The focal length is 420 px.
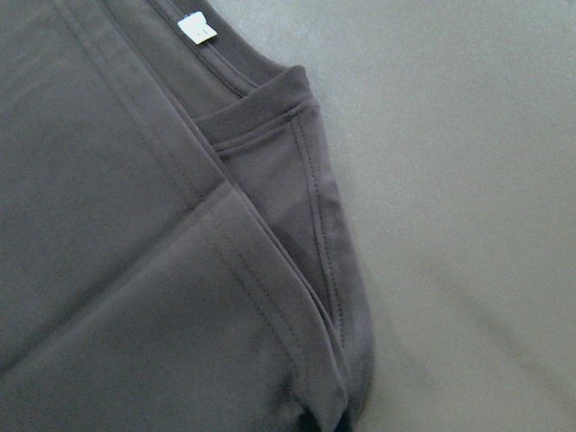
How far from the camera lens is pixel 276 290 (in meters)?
0.172

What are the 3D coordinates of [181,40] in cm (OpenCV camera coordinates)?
(-5.5, -8.9, 21.3)

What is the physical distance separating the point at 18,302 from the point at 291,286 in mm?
121

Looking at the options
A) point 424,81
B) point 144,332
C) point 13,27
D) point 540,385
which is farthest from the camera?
point 13,27

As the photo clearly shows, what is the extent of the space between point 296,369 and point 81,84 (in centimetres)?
17.5

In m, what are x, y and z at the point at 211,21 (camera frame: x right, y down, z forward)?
(-0.040, -0.100, 0.215)

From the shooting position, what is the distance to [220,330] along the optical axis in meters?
0.170

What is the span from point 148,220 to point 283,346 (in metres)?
0.082

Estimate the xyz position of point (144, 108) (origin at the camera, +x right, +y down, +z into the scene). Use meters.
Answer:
(-0.071, -0.052, 0.204)

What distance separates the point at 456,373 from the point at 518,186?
0.081m

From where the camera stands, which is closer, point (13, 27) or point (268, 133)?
point (268, 133)

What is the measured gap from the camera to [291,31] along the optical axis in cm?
21.0

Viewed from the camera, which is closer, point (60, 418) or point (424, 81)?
point (60, 418)

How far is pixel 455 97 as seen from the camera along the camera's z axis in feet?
0.622

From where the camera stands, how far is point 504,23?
198 mm

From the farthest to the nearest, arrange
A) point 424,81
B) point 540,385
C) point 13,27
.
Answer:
point 13,27 > point 424,81 > point 540,385

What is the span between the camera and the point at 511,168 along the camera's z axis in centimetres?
17.7

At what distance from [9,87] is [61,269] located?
10.7 centimetres

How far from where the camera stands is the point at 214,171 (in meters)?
0.191

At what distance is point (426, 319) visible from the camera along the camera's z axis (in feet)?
0.536

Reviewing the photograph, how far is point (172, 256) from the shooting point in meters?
0.181

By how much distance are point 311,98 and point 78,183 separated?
117mm
